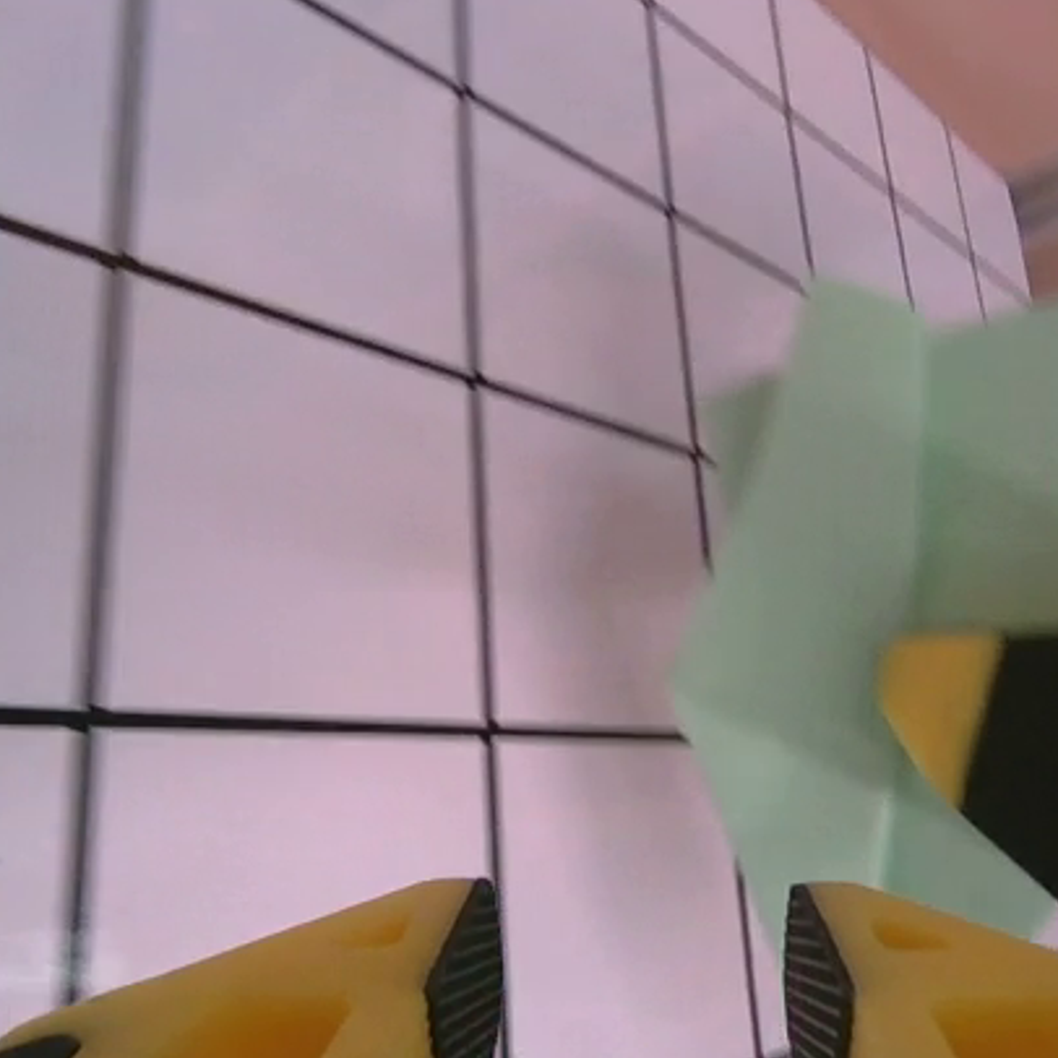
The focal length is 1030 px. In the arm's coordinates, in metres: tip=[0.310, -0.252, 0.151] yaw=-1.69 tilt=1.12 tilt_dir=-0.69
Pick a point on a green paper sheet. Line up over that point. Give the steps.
Green paper sheet: at (926, 480)
Going straight down, the gripper lands at: (42, 954)
Offset right in the picture ≈ 0.124 m
Offset up in the picture ≈ 0.101 m
Picture right, in the arm's axes = (cos(yaw), sin(yaw)) = (cos(-1.69), sin(-1.69)) = (-0.119, -0.993)
Picture up, in the arm's axes = (-sin(yaw), cos(yaw)) = (0.993, -0.119)
Move = offset right × picture right + offset up × picture up = 0.124 × (-0.119, -0.993) + 0.101 × (0.993, -0.119) = (0.086, -0.135) m
Target = tip + move = (0.310, -0.252) + (0.086, -0.135) = (0.396, -0.387) m
Distance to move = √(0.086² + (-0.135)²) = 0.160 m
Already lined up (within 0.02 m)? 0.160 ≥ 0.02, so no
